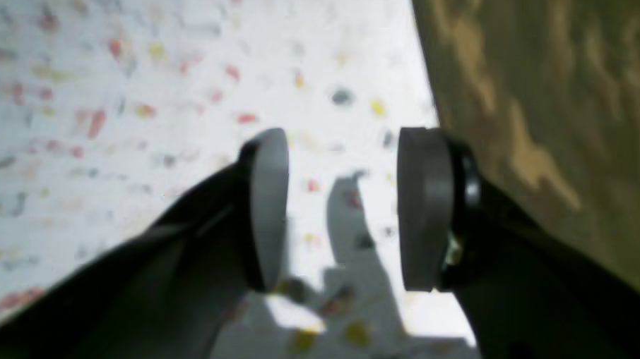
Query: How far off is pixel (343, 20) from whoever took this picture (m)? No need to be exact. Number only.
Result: 0.25
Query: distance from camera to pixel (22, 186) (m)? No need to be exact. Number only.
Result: 0.24
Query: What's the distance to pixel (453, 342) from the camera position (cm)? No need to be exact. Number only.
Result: 17
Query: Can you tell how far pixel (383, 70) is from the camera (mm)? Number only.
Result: 226
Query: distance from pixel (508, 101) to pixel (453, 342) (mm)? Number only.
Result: 133
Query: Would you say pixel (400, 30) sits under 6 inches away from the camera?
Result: no
